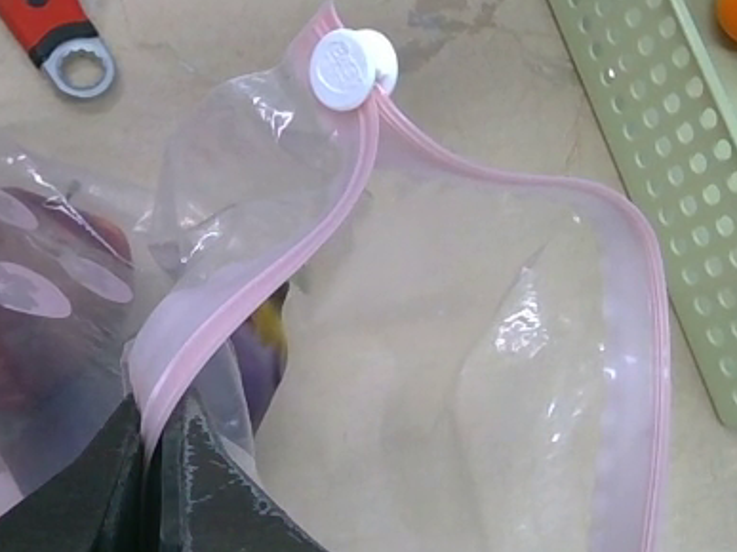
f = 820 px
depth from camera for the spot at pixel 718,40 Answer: 19.1 in
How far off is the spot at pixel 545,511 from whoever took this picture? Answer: 15.5 in
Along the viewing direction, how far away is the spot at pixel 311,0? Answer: 16.4 in
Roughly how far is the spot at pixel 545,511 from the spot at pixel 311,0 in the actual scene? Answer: 10.6 in
